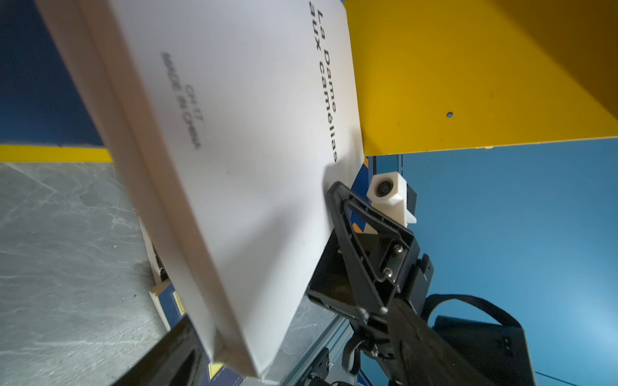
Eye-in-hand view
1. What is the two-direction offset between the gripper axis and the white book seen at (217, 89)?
left: 2.6 centimetres, up: 8.3 centimetres
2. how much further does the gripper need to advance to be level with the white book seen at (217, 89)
roughly 1.5 centimetres
